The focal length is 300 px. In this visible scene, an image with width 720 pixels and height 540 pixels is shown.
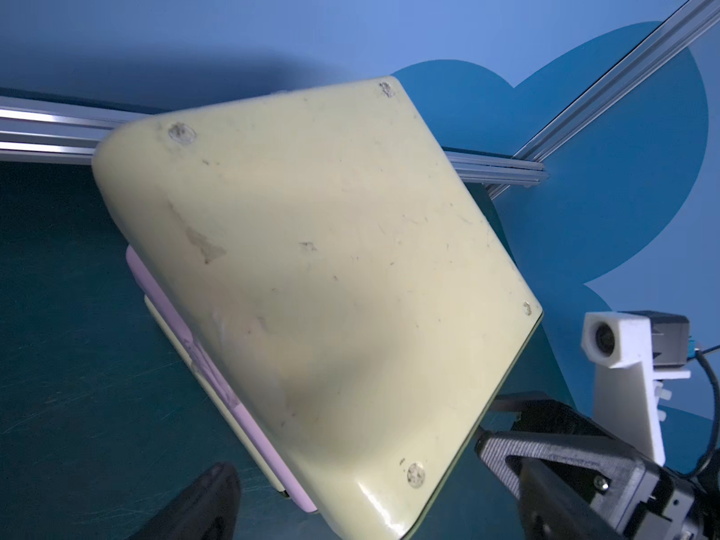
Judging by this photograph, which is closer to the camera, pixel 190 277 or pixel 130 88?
pixel 190 277

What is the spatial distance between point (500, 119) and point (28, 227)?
621mm

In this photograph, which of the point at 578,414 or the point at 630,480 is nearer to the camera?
the point at 630,480

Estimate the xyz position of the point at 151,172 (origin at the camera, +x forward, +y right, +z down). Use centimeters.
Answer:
(11.9, -7.7, -3.4)

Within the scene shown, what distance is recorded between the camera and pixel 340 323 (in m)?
0.132

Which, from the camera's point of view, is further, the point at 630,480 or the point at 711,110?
the point at 711,110

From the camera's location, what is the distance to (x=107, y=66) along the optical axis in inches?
11.12

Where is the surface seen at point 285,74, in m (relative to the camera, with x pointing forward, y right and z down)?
(0.332, -0.077, -0.194)

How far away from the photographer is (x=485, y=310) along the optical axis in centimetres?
17.9

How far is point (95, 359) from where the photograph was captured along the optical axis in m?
0.288

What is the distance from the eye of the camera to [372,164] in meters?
0.173

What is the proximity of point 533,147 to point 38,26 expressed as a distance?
2.281ft

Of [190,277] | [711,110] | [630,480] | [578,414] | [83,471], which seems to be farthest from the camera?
[711,110]

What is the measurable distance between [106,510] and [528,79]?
665 mm

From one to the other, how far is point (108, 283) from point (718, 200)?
0.785m

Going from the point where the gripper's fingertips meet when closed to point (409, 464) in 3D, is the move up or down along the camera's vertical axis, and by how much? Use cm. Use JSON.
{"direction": "down", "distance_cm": 2.4}

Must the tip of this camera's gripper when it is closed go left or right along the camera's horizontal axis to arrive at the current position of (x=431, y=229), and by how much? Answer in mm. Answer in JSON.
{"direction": "right", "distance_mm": 37}

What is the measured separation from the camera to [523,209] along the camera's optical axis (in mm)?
665

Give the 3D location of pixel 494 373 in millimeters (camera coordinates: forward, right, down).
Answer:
(166, 77, 55)

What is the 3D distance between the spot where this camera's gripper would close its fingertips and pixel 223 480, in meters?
0.045

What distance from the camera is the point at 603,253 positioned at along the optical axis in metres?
0.544

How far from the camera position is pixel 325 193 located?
0.152m

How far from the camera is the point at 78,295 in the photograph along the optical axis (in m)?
0.300

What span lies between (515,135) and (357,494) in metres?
0.635

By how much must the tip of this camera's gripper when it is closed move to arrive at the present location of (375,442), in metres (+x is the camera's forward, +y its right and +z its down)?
(0.027, 0.000, 0.012)

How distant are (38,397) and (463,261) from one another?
347 mm

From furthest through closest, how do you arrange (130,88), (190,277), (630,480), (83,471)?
(130,88) → (83,471) → (630,480) → (190,277)
